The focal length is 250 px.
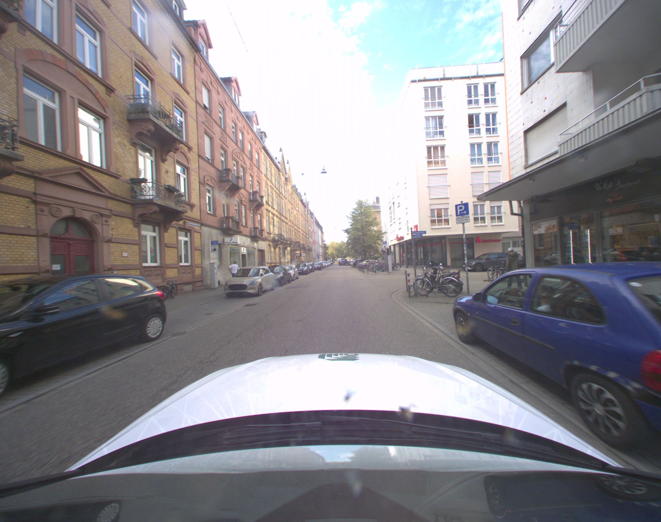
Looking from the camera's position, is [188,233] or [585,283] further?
[188,233]

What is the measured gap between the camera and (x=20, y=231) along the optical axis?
22.5ft

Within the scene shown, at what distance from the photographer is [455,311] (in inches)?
187

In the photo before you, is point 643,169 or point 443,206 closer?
point 643,169

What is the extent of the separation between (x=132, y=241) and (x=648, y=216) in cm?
2080

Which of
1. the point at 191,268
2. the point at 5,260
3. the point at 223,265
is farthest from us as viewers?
the point at 223,265

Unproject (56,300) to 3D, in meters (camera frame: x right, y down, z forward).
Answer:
(-5.24, 0.76, 4.64)

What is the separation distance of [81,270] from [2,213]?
10.8 feet

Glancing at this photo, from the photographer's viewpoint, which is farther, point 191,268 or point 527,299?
point 191,268

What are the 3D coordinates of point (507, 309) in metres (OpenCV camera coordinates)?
(2.24, 0.64, 3.21)

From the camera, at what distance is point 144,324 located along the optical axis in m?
5.17

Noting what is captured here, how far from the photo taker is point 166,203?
1277 centimetres

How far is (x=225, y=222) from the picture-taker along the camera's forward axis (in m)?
18.4

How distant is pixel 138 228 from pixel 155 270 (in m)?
2.08

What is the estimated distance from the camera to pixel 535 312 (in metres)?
2.72

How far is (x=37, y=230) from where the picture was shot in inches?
287

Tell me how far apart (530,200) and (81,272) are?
1739 cm

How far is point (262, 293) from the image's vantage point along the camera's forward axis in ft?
42.1

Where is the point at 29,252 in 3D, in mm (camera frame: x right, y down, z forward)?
(-8730, -190, 7065)

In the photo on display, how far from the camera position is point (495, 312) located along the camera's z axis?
3375 mm

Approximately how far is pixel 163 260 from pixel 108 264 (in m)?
2.95

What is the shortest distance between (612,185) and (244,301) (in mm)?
12846

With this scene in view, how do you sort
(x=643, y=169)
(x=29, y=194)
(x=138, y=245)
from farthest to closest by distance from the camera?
1. (x=138, y=245)
2. (x=29, y=194)
3. (x=643, y=169)
